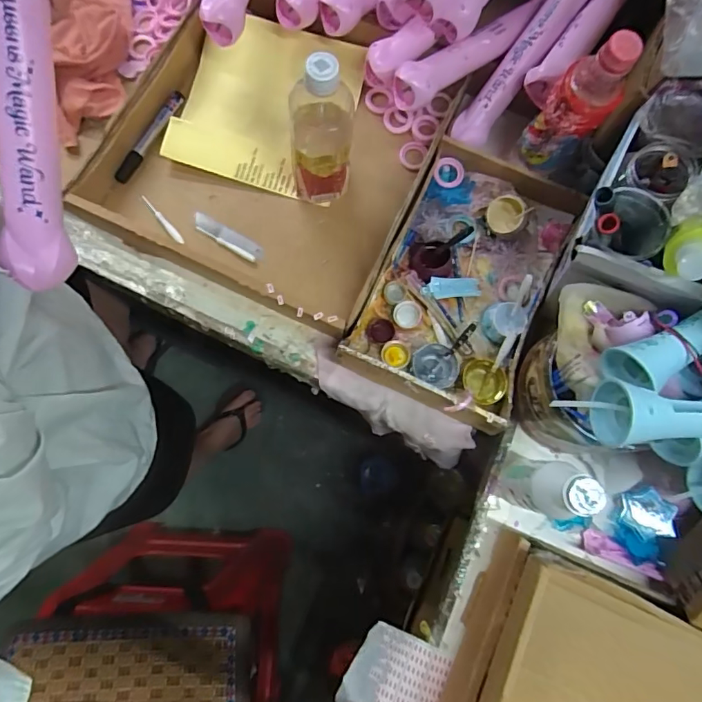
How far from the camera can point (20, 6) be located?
1.011 ft

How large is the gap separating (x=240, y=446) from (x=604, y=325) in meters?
0.971

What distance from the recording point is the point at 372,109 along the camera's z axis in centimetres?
63.6

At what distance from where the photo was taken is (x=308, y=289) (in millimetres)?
569

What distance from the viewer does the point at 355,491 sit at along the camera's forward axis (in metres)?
1.177

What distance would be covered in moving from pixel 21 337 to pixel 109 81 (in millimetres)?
428

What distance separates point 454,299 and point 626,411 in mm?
255

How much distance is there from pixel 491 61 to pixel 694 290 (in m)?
0.362

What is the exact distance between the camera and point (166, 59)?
1.930 feet

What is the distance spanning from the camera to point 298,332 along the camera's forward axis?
573 mm

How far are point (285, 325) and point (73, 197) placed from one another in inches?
10.47

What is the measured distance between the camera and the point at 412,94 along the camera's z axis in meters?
0.551

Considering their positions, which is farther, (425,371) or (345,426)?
(345,426)

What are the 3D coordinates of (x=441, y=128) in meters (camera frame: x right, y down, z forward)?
(0.107, -0.265, 0.585)

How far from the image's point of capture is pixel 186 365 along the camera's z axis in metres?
1.225

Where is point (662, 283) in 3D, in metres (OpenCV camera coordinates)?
(0.259, -0.056, 0.410)

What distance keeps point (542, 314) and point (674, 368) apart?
0.557 ft

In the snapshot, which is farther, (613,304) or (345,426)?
(345,426)

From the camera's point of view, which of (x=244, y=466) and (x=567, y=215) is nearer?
(x=567, y=215)

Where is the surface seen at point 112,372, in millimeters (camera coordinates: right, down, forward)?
(-230, 20, 476)

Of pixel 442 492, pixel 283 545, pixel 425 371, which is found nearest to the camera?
pixel 425 371

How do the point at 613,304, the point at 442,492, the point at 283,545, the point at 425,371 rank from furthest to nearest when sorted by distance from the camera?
the point at 283,545
the point at 442,492
the point at 425,371
the point at 613,304

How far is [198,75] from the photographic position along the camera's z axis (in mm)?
626
